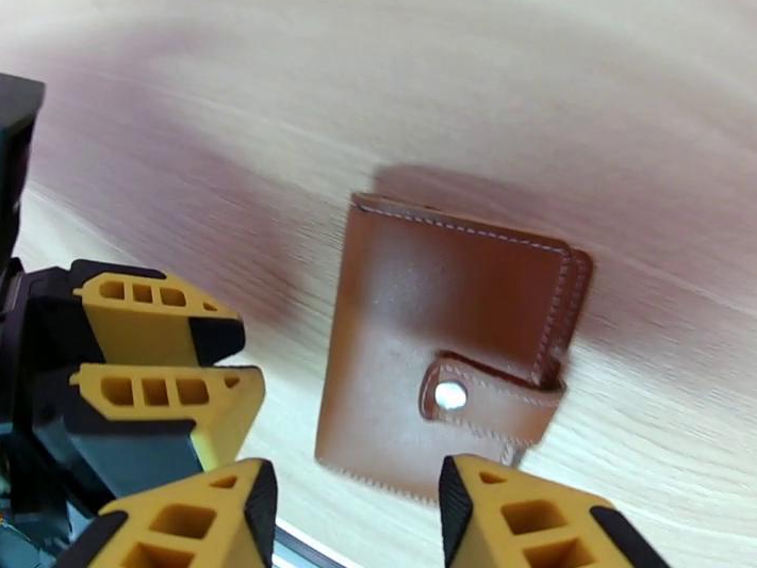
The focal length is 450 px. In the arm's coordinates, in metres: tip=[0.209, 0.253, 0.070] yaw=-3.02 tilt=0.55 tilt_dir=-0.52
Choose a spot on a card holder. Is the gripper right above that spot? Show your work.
Card holder: at (457, 310)
Spot straight below the gripper: (432, 391)
Offset right in the picture ≈ 0.006 m
Offset up in the picture ≈ 0.026 m
Picture right, in the arm's axes = (cos(yaw), sin(yaw)) = (cos(-3.02), sin(-3.02)) = (-0.993, -0.121)
Picture up, in the arm's axes = (-sin(yaw), cos(yaw)) = (0.121, -0.993)
Move = offset right * picture right + offset up * picture up = 0.006 * (-0.993, -0.121) + 0.026 * (0.121, -0.993) = (-0.003, -0.027) m
Target = tip + move = (0.209, 0.253) + (-0.003, -0.027) = (0.206, 0.226) m
Distance to move = sqrt((-0.003)^2 + (-0.027)^2) = 0.027 m
Lined up (within 0.02 m)? 0.027 >= 0.02, so no
